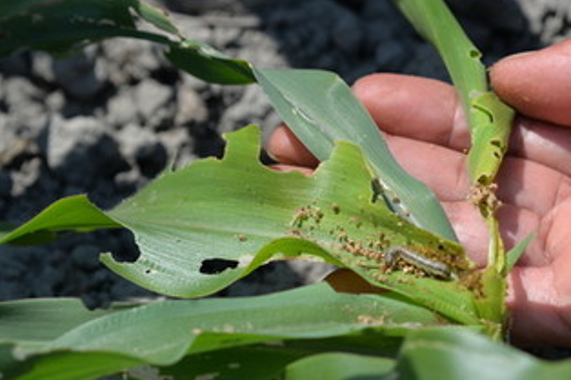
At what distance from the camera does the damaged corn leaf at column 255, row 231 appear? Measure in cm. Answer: 40.9
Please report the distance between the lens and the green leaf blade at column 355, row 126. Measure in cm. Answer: 43.4
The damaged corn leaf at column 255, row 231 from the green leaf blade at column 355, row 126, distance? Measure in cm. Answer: 4.6
